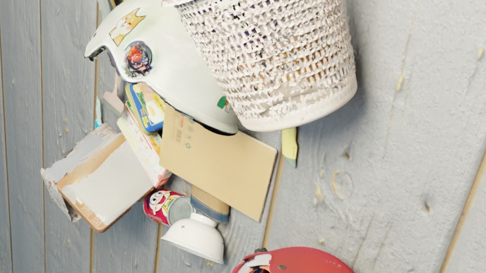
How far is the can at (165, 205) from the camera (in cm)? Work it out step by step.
Edges: (143, 209), (193, 210)
Actual size ≈ 9.6 cm
Apparent size = √((193 − 143)² + (210 − 209)²) = 50 px
Focal length ≈ 650 px
Depth = focal length × actual size / apparent size = 650 × 9.6 / 50 = 124.8 cm
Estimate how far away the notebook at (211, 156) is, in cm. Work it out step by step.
Edges: (162, 129), (269, 185)
Actual size ≈ 19.7 cm
Apparent size = √((269 − 162)² + (185 − 129)²) = 121 px
Depth = focal length × actual size / apparent size = 650 × 19.7 / 121 = 105.8 cm
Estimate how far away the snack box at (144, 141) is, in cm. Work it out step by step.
Edges: (124, 105), (168, 178)
Actual size ≈ 16.0 cm
Apparent size = √((168 − 124)² + (178 − 105)²) = 85 px
Depth = focal length × actual size / apparent size = 650 × 16.0 / 85 = 122.4 cm
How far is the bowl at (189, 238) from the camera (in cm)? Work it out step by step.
Edges: (161, 237), (223, 262)
Actual size ≈ 12.0 cm
Apparent size = √((223 − 161)² + (262 − 237)²) = 67 px
Depth = focal length × actual size / apparent size = 650 × 12.0 / 67 = 116.4 cm
